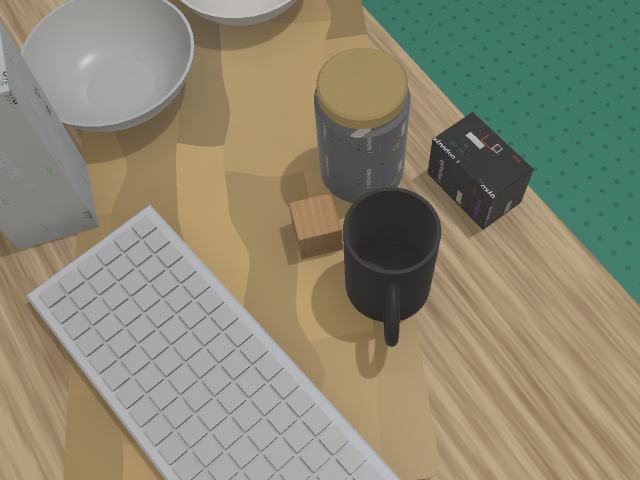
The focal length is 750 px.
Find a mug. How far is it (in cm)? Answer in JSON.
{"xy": [390, 244], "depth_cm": 64.5}
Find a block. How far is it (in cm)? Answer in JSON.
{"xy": [316, 226], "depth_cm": 62.1}
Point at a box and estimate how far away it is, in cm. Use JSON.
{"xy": [478, 170], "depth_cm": 61.8}
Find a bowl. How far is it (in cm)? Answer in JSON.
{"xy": [110, 60], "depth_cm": 75.6}
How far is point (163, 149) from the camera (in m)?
0.71
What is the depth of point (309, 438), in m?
0.56
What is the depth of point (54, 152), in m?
0.58
